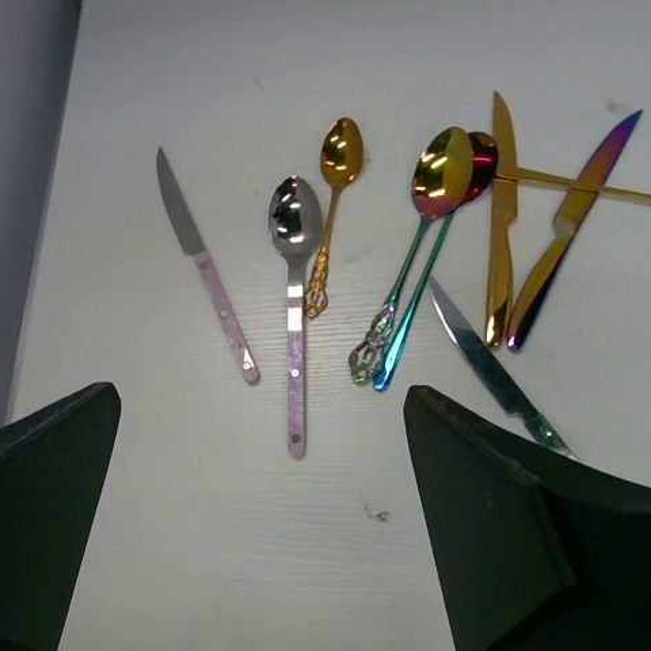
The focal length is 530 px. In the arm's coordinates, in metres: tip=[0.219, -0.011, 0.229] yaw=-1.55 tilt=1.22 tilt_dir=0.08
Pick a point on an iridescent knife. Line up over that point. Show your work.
Iridescent knife: pixel (571, 217)
Where the gripper would land: (335, 466)
Error right in the image ≈ 0.177 m
Error up in the image ≈ 0.170 m
Image right, in the arm's axes = (cos(yaw), sin(yaw)) = (cos(-1.55), sin(-1.55)) = (0.021, -1.000)
Image up, in the arm's axes = (-sin(yaw), cos(yaw)) = (1.000, 0.021)
Move = error right × image right + error up × image up = 0.177 × (0.021, -1.000) + 0.170 × (1.000, 0.021) = (0.174, -0.173) m
New position = tip + move = (0.219, -0.011) + (0.174, -0.173) = (0.393, -0.184) m
Distance to move = √(0.174² + (-0.173)²) = 0.245 m
Lined up before the move (within 0.02 m)? 0.245 ≥ 0.02, so no
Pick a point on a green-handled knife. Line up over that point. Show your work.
Green-handled knife: pixel (490, 373)
Where the gripper would land: (335, 466)
Error right in the image ≈ 0.107 m
Error up in the image ≈ 0.059 m
Image right, in the arm's axes = (cos(yaw), sin(yaw)) = (cos(-1.55), sin(-1.55)) = (0.021, -1.000)
Image up, in the arm's axes = (-sin(yaw), cos(yaw)) = (1.000, 0.021)
Move = error right × image right + error up × image up = 0.107 × (0.021, -1.000) + 0.059 × (1.000, 0.021) = (0.061, -0.106) m
New position = tip + move = (0.219, -0.011) + (0.061, -0.106) = (0.280, -0.117) m
Distance to move = √(0.061² + (-0.106)²) = 0.122 m
Lined up before the move (within 0.02 m)? 0.122 ≥ 0.02, so no
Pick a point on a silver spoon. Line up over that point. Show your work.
Silver spoon: pixel (294, 271)
Where the gripper would land: (335, 466)
Error right in the image ≈ -0.025 m
Error up in the image ≈ 0.146 m
Image right, in the arm's axes = (cos(yaw), sin(yaw)) = (cos(-1.55), sin(-1.55)) = (0.021, -1.000)
Image up, in the arm's axes = (-sin(yaw), cos(yaw)) = (1.000, 0.021)
Move = error right × image right + error up × image up = -0.025 × (0.021, -1.000) + 0.146 × (1.000, 0.021) = (0.145, 0.028) m
New position = tip + move = (0.219, -0.011) + (0.145, 0.028) = (0.364, 0.017) m
Distance to move = √(0.145² + 0.028²) = 0.148 m
Lined up before the move (within 0.02 m)? 0.148 ≥ 0.02, so no
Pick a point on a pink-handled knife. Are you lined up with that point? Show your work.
Pink-handled knife: pixel (208, 271)
Where the gripper would land: (335, 466)
Error right in the image ≈ -0.095 m
Error up in the image ≈ 0.152 m
Image right, in the arm's axes = (cos(yaw), sin(yaw)) = (cos(-1.55), sin(-1.55)) = (0.021, -1.000)
Image up, in the arm's axes = (-sin(yaw), cos(yaw)) = (1.000, 0.021)
Move = error right × image right + error up × image up = -0.095 × (0.021, -1.000) + 0.152 × (1.000, 0.021) = (0.150, 0.098) m
New position = tip + move = (0.219, -0.011) + (0.150, 0.098) = (0.369, 0.087) m
Distance to move = √(0.150² + 0.098²) = 0.179 m
Lined up (within 0.02 m)? 0.179 ≥ 0.02, so no
